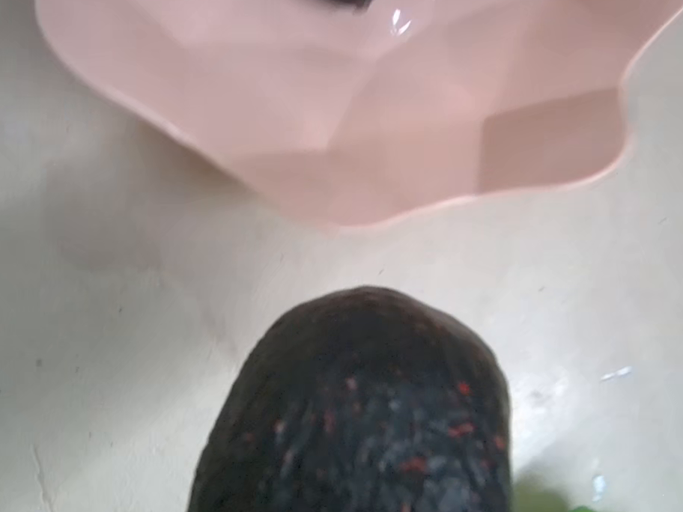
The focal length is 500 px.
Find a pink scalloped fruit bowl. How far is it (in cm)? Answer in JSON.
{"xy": [444, 96], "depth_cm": 21.6}
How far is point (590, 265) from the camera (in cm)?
24.1
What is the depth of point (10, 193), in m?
0.209
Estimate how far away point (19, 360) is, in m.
0.205
